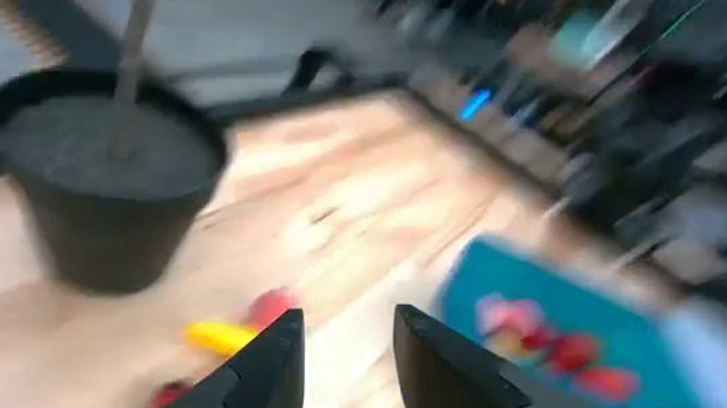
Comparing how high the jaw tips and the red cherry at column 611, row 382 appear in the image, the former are higher.
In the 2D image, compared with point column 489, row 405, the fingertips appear higher.
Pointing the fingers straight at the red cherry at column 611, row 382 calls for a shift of 23 centimeters right and 16 centimeters down.
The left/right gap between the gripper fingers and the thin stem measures 11 centimeters left.
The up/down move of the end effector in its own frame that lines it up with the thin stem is 3 centimeters up.
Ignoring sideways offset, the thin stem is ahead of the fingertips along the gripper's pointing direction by 14 centimeters.
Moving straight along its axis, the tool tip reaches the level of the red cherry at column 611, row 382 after 19 centimeters.
